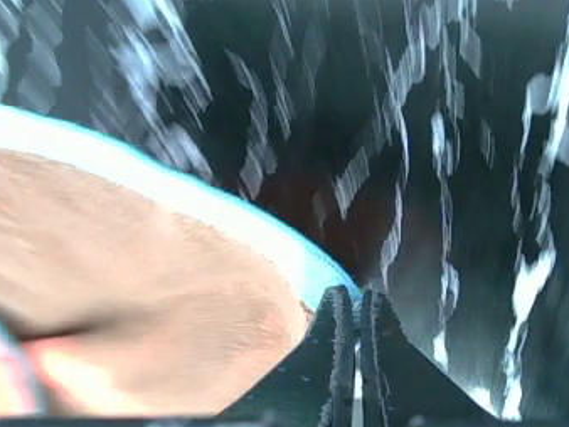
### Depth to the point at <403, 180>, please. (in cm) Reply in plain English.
32.8 centimeters, roughly.

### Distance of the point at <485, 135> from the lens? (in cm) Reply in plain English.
It's roughly 31.5 centimeters from the lens.

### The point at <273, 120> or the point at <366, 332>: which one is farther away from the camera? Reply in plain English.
Probably the point at <273, 120>.

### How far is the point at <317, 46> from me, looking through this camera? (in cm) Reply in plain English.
I'd say 34.3 centimeters.

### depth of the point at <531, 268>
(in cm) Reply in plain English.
Roughly 30.8 centimeters from the viewpoint.

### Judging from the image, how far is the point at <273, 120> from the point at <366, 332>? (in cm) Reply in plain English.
About 24.6 centimeters apart.

